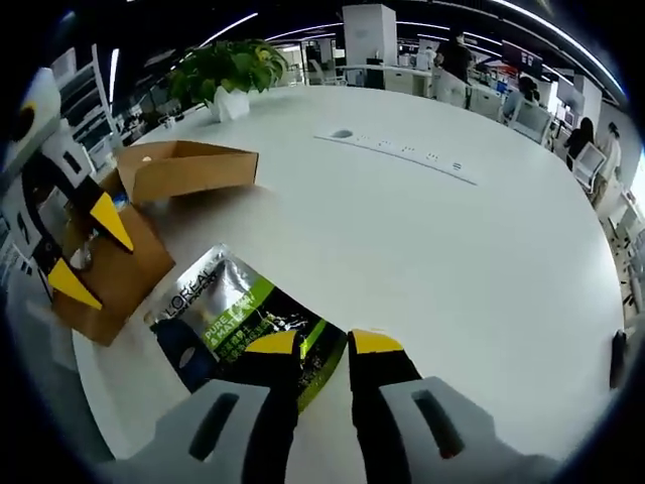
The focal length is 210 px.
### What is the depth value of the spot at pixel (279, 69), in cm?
Roughly 53.5 centimetres.

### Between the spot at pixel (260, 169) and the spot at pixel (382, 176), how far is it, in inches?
They're about 7.0 inches apart.

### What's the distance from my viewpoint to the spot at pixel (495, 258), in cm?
16.3 centimetres.

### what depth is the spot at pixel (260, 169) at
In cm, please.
Looks like 30.2 centimetres.

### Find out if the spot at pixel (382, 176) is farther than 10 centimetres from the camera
yep

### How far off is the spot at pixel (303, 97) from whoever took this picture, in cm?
66.4 centimetres from the camera.

